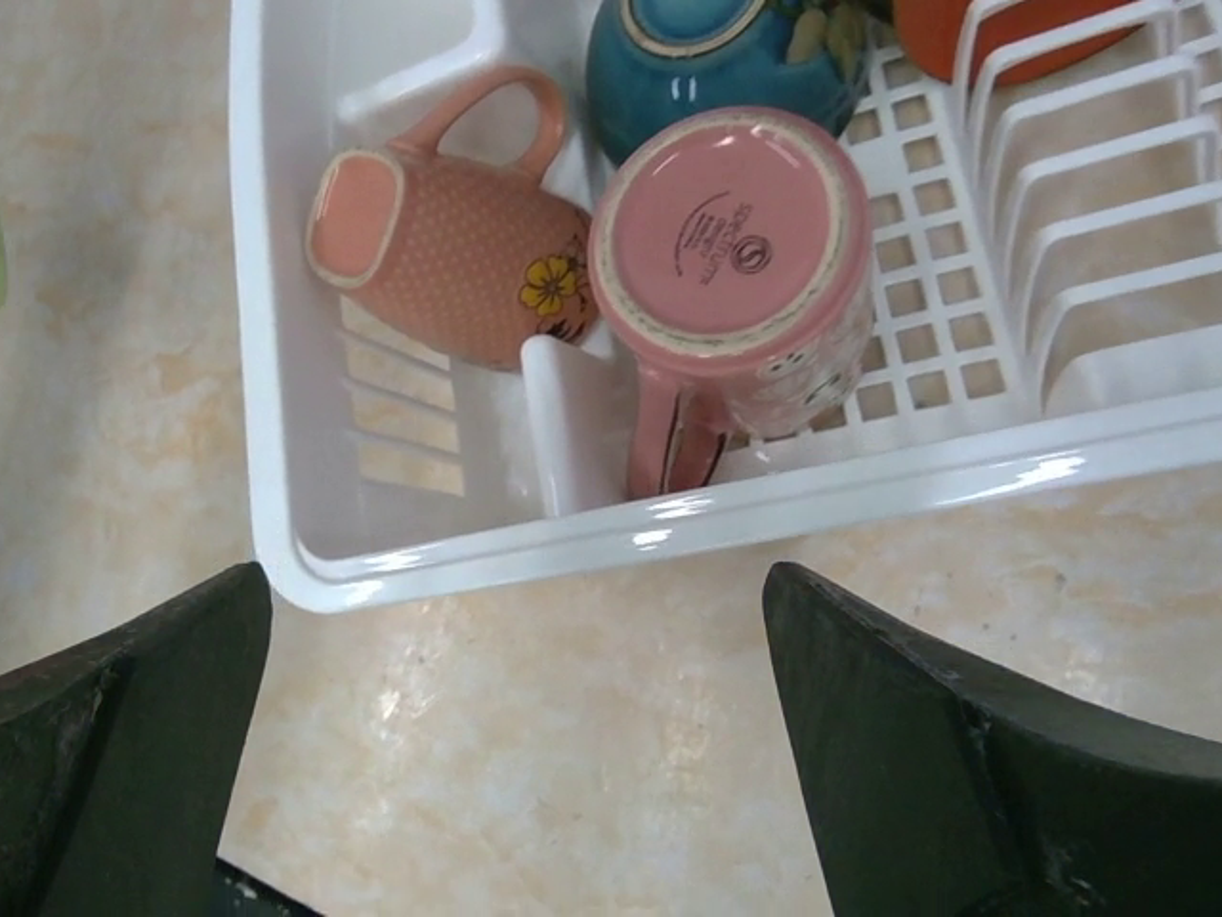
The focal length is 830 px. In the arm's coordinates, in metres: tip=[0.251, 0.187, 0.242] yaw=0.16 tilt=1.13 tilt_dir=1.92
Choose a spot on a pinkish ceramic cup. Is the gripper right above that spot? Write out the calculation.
Pinkish ceramic cup: at (732, 247)
Going straight down, the gripper lands at: (718, 621)
Error right in the picture ≈ 0.029 m
Error up in the picture ≈ 0.107 m
Picture right, in the arm's axes = (cos(yaw), sin(yaw)) = (cos(0.16), sin(0.16)) = (0.987, 0.159)
Picture up, in the arm's axes = (-sin(yaw), cos(yaw)) = (-0.159, 0.987)
Move = error right × picture right + error up × picture up = 0.029 × (0.987, 0.159) + 0.107 × (-0.159, 0.987) = (0.012, 0.110) m
New position = tip + move = (0.251, 0.187) + (0.012, 0.110) = (0.263, 0.297) m
Length of the move = √(0.012² + 0.110²) = 0.111 m
Lined up (within 0.02 m)? 0.111 ≥ 0.02, so no
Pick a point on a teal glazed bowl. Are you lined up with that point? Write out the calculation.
Teal glazed bowl: at (688, 56)
Going straight down, the gripper lands at: (718, 621)
Error right in the picture ≈ 0.013 m, after correcting for the viewing angle (in raw pixels, the point is left of the landing spot)
Error up in the picture ≈ 0.210 m
Picture right, in the arm's axes = (cos(yaw), sin(yaw)) = (cos(0.16), sin(0.16)) = (0.987, 0.159)
Picture up, in the arm's axes = (-sin(yaw), cos(yaw)) = (-0.159, 0.987)
Move = error right × picture right + error up × picture up = 0.013 × (0.987, 0.159) + 0.210 × (-0.159, 0.987) = (-0.021, 0.209) m
New position = tip + move = (0.251, 0.187) + (-0.021, 0.209) = (0.230, 0.396) m
Length of the move = √((-0.021)² + 0.209²) = 0.210 m
Lined up (within 0.02 m)? 0.210 ≥ 0.02, so no
